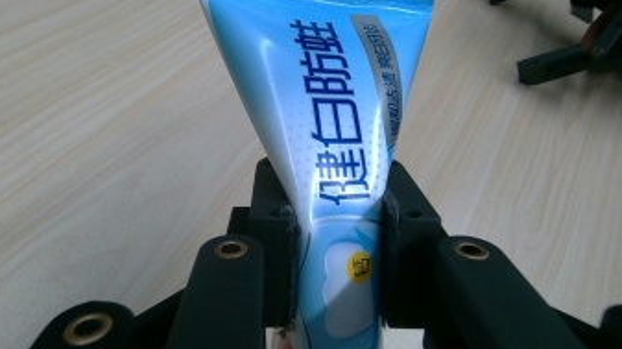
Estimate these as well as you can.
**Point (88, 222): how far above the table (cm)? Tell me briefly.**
Its height is 0 cm.

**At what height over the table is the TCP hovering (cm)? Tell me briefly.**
The drop is 9 cm.

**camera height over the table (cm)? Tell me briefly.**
The camera is at 18 cm.

